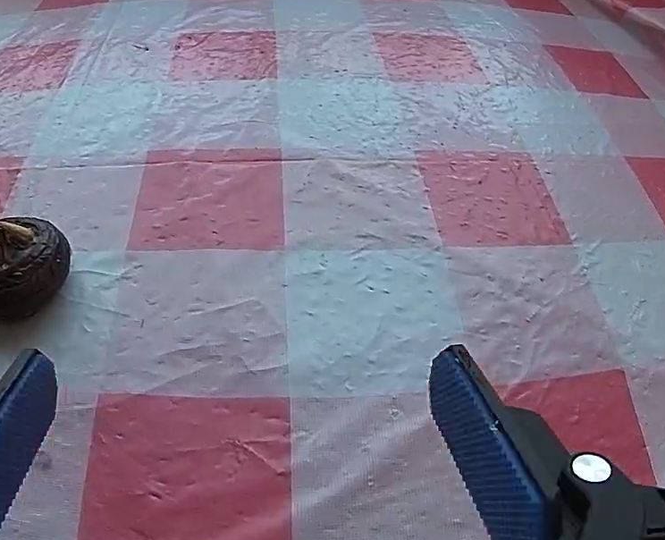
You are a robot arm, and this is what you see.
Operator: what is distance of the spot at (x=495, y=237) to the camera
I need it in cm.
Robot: 20.5
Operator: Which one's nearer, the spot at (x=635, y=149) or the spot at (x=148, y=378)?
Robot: spot at (x=148, y=378)
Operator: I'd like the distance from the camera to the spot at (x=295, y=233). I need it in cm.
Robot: 19.8
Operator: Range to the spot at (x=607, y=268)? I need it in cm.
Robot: 19.9
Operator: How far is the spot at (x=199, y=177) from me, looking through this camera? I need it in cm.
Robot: 21.2
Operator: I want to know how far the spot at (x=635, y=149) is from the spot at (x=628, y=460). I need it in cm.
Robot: 16.9
